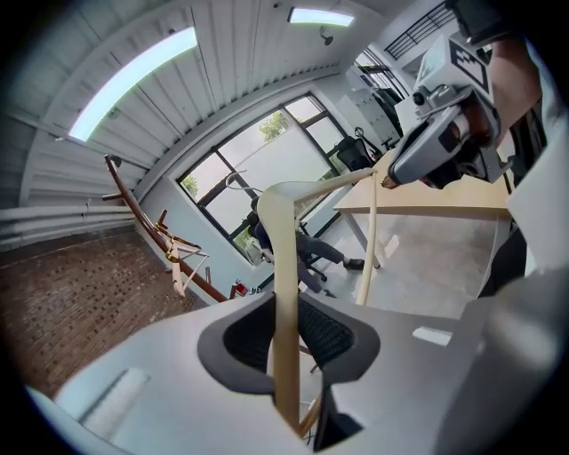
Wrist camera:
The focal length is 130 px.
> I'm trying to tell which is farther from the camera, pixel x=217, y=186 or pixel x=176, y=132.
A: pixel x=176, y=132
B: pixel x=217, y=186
B
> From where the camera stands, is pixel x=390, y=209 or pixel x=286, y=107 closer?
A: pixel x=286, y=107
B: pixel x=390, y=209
B
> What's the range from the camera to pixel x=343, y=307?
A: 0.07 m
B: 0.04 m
A
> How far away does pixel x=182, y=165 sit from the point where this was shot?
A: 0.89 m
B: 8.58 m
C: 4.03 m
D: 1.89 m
D
